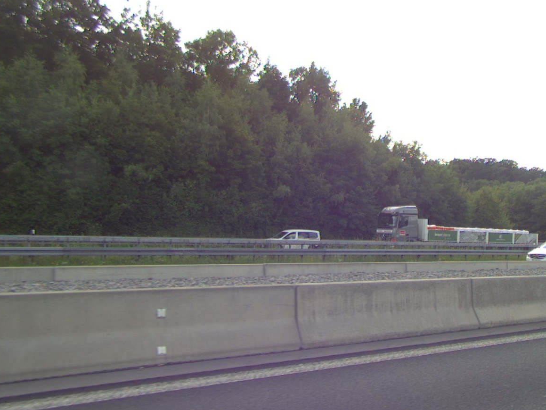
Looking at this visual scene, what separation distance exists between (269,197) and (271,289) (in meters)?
37.0

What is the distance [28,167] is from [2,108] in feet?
13.1

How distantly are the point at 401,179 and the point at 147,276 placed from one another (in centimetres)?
4361

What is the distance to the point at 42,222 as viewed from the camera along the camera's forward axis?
35584 millimetres

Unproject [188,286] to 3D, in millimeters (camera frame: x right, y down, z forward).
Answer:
(-1265, 1189, 7175)

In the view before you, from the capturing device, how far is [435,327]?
7.29 m

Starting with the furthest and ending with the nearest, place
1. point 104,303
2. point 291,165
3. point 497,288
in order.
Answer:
point 291,165, point 497,288, point 104,303

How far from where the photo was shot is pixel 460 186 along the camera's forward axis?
55.1m

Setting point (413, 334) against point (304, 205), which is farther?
point (304, 205)

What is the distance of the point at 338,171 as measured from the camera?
46691 millimetres

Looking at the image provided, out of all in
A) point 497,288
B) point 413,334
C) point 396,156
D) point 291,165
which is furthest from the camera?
point 396,156

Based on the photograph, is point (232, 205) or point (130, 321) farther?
point (232, 205)

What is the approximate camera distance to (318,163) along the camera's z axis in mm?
47180

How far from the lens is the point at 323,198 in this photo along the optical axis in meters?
45.2

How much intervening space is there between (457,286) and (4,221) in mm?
34778

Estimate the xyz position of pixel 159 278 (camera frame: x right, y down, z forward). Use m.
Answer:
(-1.86, 1.18, 7.95)

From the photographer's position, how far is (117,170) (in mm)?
41737

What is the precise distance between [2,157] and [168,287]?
108ft

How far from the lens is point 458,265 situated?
1107 centimetres

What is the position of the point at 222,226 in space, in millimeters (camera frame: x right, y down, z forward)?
(-4290, 1811, 41040)

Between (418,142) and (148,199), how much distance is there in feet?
107

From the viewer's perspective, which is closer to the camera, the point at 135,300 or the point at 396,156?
the point at 135,300

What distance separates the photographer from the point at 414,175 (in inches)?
2095
